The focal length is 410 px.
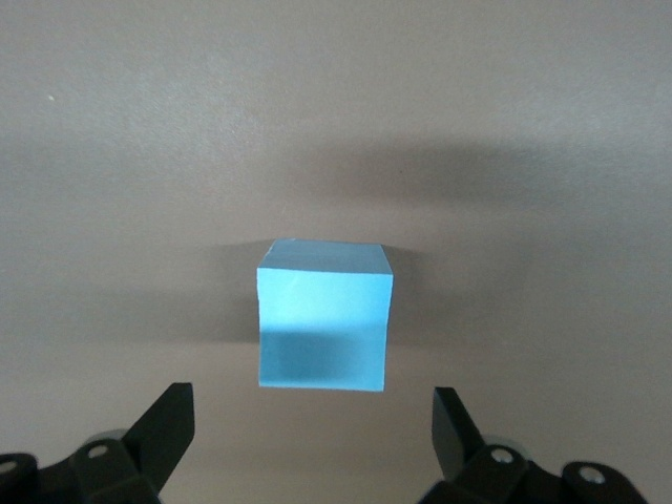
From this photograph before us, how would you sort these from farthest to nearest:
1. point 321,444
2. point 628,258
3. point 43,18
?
point 321,444 → point 628,258 → point 43,18

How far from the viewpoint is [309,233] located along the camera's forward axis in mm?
231

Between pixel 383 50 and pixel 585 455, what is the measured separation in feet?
0.933

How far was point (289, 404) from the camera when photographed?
25.7 centimetres

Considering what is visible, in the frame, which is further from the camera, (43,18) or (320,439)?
(320,439)

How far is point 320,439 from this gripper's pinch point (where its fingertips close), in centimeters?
11.5

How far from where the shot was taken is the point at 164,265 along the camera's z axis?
9.22 inches

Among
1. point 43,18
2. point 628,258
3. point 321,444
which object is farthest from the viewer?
point 321,444

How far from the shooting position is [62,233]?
0.751 ft

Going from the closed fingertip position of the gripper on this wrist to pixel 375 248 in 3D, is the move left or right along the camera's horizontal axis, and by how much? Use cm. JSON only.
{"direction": "right", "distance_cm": 3.0}

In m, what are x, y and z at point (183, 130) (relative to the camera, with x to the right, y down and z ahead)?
(-0.083, -0.067, 0.216)

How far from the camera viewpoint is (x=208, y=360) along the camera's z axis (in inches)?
9.81

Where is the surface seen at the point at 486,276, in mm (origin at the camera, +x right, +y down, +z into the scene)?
(87, 12, 239)

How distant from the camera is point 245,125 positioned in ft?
0.709

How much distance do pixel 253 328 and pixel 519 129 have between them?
0.188 m

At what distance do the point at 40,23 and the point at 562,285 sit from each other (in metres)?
0.315

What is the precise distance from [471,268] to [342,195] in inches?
3.40

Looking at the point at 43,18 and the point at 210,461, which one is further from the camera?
the point at 210,461

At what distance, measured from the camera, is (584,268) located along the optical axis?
23.8 cm

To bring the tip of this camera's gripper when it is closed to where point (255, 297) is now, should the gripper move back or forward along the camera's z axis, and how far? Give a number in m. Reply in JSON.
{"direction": "forward", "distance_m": 0.076}

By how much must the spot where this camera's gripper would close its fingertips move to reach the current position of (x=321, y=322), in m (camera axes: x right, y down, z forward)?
(0.003, -0.033, 0.017)

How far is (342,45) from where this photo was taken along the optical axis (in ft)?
0.680

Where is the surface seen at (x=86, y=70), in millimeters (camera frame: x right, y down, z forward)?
(-131, -96, 208)

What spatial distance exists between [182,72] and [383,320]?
0.162m

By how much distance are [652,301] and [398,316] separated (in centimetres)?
15.4

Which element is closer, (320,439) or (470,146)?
(470,146)

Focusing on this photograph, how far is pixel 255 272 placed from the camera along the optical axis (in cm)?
23.6
